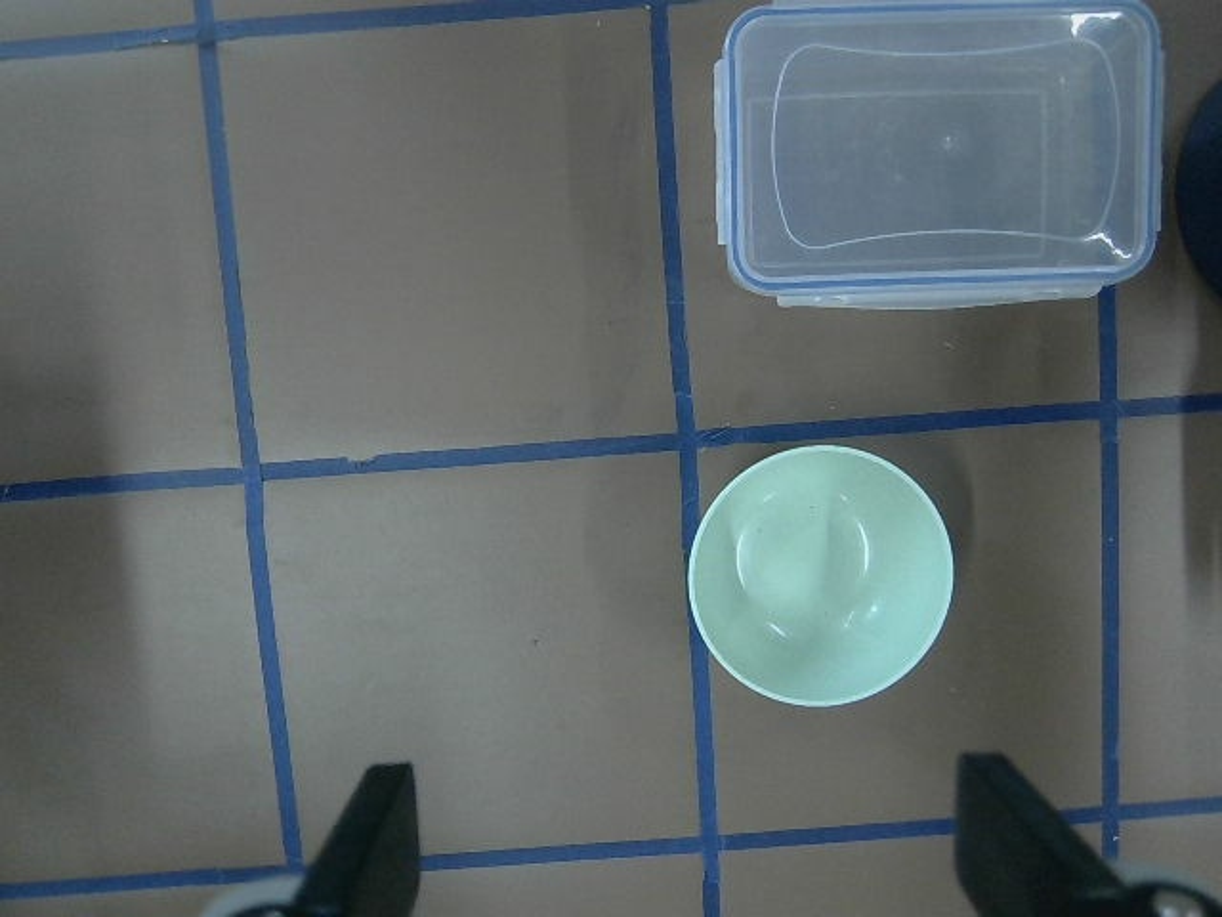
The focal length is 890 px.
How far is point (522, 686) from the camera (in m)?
0.510
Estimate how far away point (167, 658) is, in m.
0.509
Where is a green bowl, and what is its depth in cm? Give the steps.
Location: (821, 572)
Edges: (727, 669), (914, 482)
Span in pixels = sqrt((914 - 727)^2 + (669 - 482)^2) = 264 px
Real span: about 13.4 cm
Depth = focal length * real span / span in pixels = 890 * 13.4 / 264 = 45.2 cm
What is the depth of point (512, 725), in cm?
51.3
